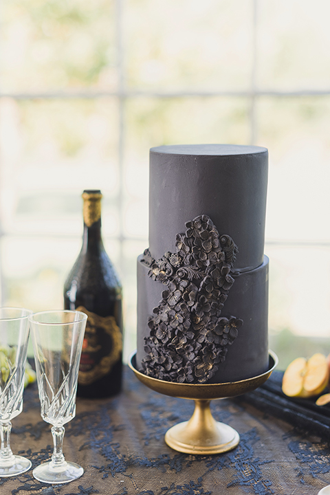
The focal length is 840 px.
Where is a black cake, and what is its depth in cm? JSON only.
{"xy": [204, 266], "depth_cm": 101.9}
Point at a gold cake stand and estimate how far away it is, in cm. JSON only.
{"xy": [201, 416], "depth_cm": 111.7}
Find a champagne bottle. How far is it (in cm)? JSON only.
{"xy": [97, 305], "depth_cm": 123.2}
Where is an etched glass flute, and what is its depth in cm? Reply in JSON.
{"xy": [57, 382], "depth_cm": 101.3}
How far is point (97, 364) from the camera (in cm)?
123.4
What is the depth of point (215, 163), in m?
1.01
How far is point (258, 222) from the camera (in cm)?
105.5
